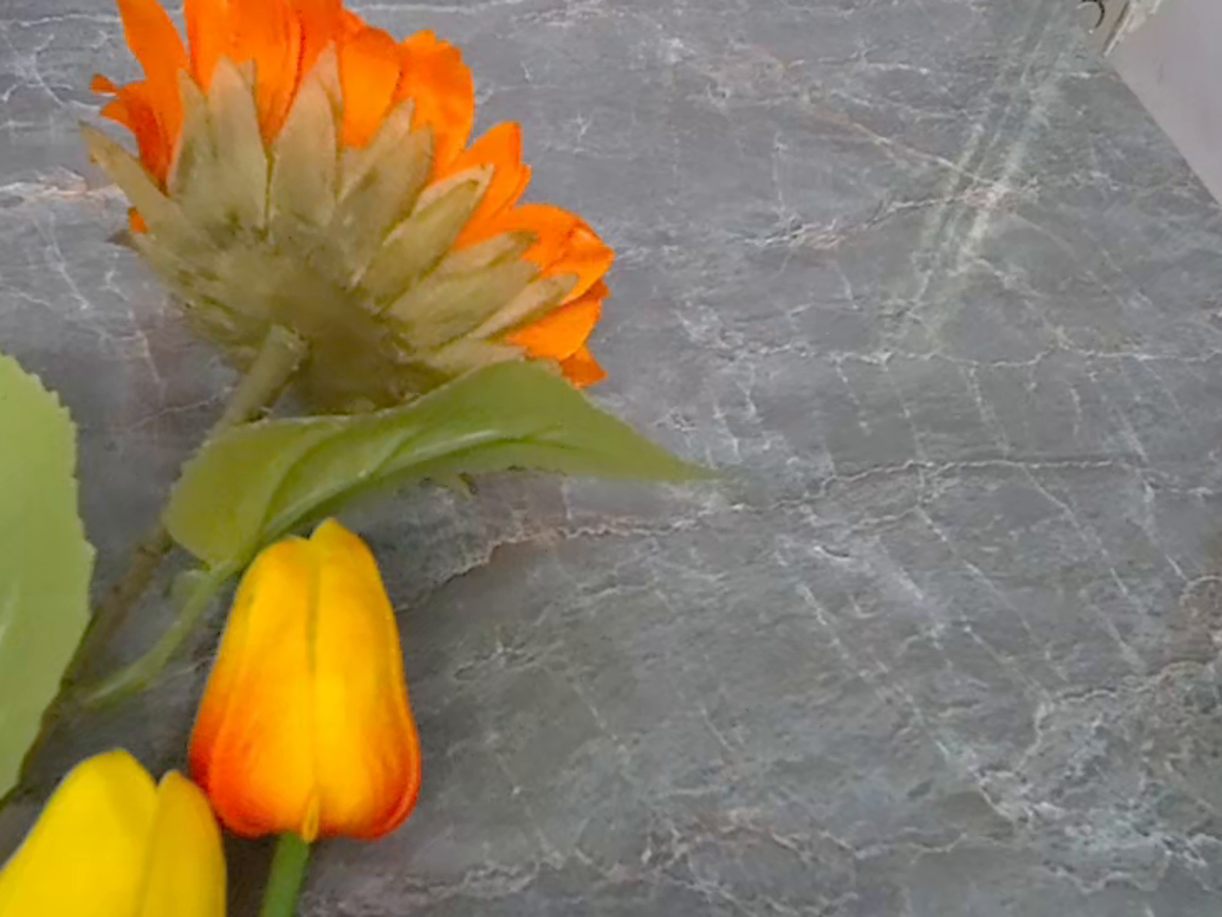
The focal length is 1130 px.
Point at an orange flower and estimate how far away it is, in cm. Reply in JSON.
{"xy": [326, 200], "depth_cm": 18.0}
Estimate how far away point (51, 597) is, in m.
0.152
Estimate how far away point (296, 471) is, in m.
0.171
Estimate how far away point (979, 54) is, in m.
0.348
